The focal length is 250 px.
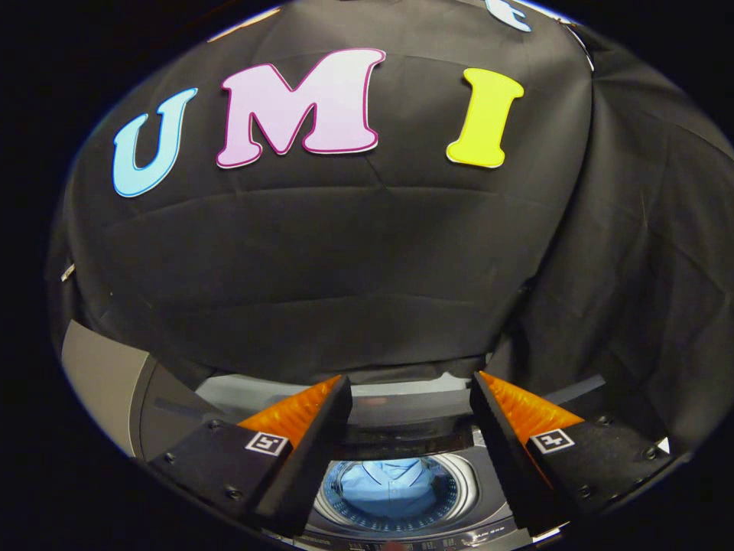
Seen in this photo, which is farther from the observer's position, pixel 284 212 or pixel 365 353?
pixel 365 353

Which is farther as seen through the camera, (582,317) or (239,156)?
(582,317)

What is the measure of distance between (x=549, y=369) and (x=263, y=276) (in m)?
0.958

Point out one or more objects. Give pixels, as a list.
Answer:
- light blue garment (385, 484)
- top-loading washing machine (170, 409)

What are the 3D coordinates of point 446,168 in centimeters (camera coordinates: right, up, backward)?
(15.6, 26.2, -46.7)

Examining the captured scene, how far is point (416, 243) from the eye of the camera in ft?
1.917

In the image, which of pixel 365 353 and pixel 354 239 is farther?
pixel 365 353

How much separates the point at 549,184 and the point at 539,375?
744 millimetres

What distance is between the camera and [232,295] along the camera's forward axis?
24.18 inches

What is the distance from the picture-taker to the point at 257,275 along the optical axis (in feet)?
1.935

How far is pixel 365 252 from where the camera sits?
1.929ft

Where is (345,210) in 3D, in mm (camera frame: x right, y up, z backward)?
(-50, 157, -518)

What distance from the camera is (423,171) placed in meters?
0.472

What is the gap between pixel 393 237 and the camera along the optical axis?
1.866ft

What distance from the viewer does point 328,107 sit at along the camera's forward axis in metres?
0.366

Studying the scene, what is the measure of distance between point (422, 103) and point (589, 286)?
2.306 feet

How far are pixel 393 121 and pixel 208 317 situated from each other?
752 mm

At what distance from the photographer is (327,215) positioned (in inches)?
20.45
